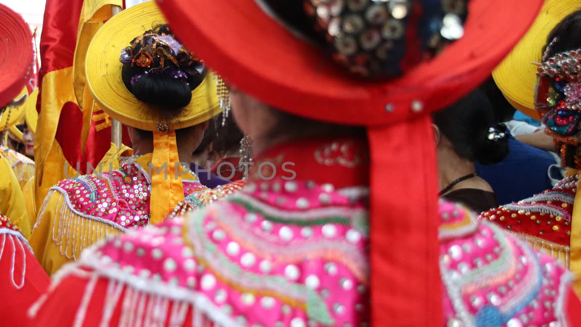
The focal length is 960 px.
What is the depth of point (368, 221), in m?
0.949
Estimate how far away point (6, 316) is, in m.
1.371
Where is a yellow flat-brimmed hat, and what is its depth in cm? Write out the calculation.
Location: (118, 90)
Opposite edges: (97, 33), (189, 126)
Apparent span = sqrt((189 - 97)**2 + (126 - 33)**2) = 131 px
Physical span ~ 28.4 cm
Distance = focal length * physical span / apparent span = 960 * 28.4 / 131 = 208.1 cm
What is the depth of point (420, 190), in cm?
92.5
